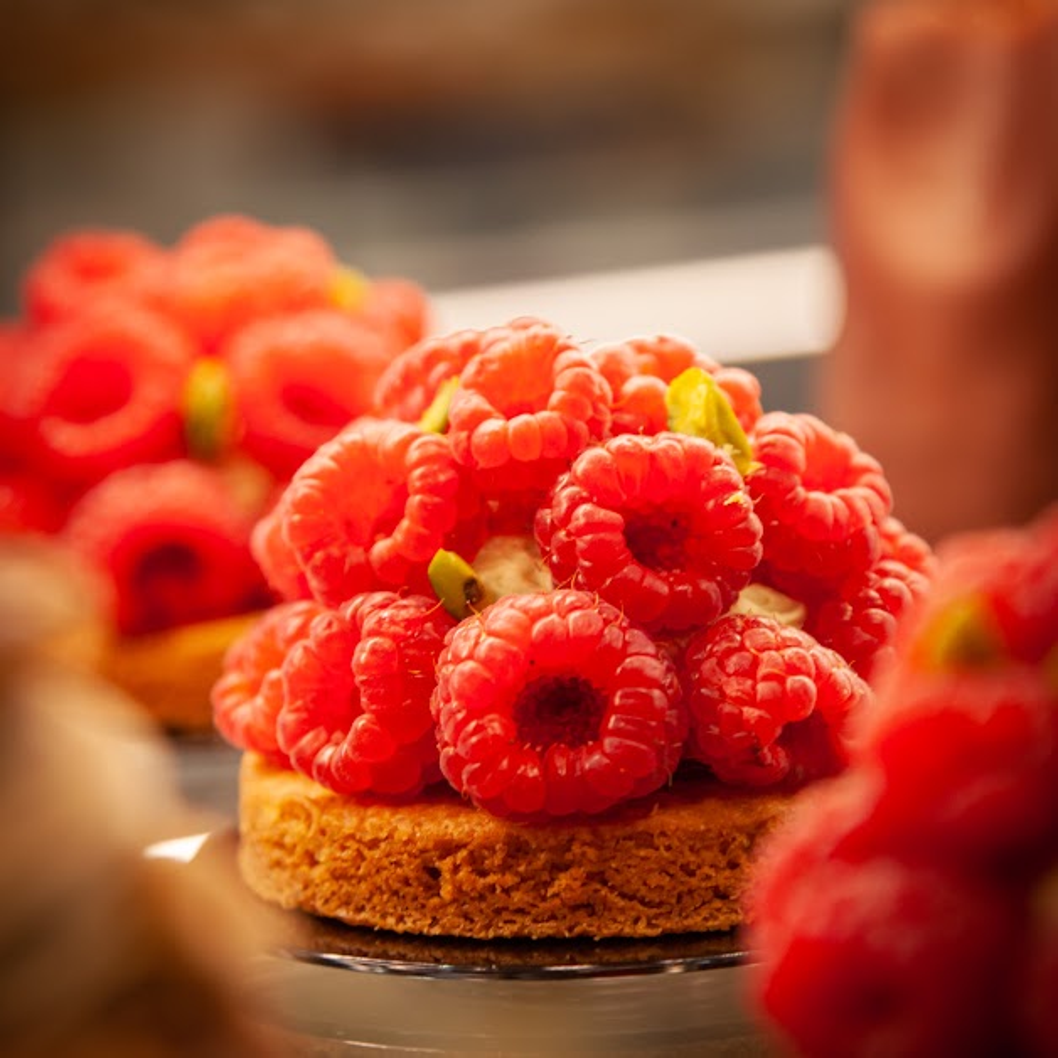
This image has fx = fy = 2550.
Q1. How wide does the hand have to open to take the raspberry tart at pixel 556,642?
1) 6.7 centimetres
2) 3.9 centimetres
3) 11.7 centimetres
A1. 1) 6.7 centimetres

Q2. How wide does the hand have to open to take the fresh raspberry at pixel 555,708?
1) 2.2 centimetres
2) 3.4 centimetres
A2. 1) 2.2 centimetres

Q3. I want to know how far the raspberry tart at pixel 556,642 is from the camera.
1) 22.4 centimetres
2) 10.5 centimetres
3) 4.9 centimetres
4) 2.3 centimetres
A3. 1) 22.4 centimetres

